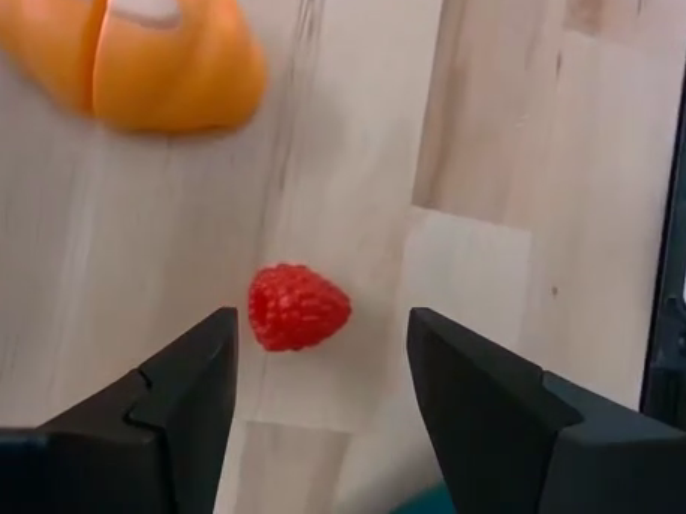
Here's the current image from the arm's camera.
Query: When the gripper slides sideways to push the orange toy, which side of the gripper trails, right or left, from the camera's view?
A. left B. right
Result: B.
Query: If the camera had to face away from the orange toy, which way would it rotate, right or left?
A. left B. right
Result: B.
